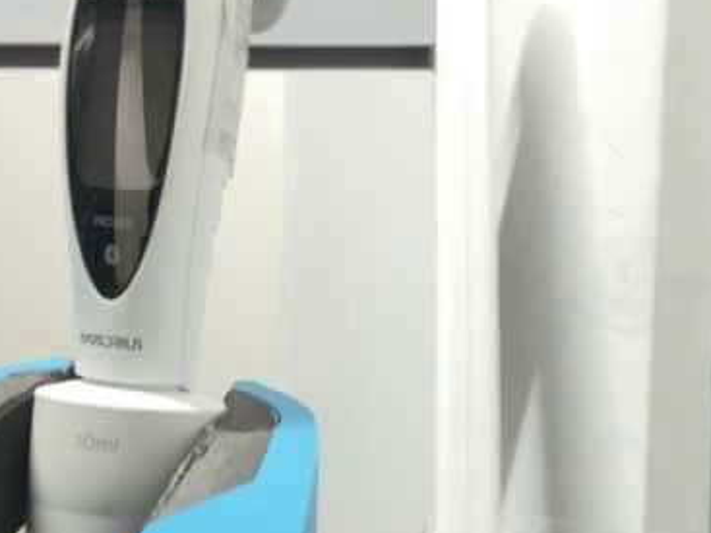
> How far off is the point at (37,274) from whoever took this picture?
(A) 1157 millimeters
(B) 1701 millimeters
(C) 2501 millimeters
A
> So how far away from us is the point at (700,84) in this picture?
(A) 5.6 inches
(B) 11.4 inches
B
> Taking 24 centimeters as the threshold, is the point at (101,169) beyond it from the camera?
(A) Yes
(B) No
B
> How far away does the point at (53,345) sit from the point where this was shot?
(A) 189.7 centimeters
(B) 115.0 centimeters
B
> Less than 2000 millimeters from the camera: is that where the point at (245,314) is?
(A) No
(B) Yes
B
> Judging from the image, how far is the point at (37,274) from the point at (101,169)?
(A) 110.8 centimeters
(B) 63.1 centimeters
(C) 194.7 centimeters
A
